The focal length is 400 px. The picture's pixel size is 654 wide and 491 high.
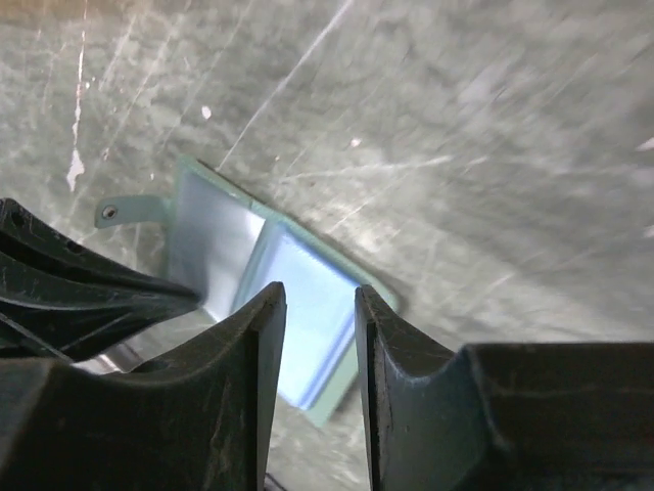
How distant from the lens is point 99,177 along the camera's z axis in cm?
30.1

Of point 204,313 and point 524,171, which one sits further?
point 204,313

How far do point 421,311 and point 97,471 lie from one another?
0.18 metres

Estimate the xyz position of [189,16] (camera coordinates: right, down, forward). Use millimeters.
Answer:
(-82, -127, 223)

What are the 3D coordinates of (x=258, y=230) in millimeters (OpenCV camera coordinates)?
(-44, -7, 230)

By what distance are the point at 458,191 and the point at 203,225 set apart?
0.15 metres

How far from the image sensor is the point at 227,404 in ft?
0.24

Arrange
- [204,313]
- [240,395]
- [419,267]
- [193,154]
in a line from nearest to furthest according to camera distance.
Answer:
[240,395]
[419,267]
[193,154]
[204,313]

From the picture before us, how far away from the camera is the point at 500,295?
0.18m

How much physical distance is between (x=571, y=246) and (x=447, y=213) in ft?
0.17

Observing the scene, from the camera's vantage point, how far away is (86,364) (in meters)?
0.38

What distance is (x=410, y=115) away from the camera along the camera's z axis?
7.15 inches

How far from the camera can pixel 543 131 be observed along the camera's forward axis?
0.16 m

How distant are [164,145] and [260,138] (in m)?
0.08

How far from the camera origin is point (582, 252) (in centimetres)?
16.4

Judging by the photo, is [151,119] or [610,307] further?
[151,119]

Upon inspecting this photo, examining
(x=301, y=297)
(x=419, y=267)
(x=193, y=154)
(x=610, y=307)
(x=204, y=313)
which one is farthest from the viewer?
(x=204, y=313)

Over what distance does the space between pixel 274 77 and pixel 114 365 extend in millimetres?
307

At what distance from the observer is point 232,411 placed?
0.08m

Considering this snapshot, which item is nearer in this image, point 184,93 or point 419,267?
point 419,267

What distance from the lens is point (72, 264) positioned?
22.1 cm

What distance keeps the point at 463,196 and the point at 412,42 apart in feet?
0.23

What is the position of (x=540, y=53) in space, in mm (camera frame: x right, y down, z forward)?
(79, -72, 152)
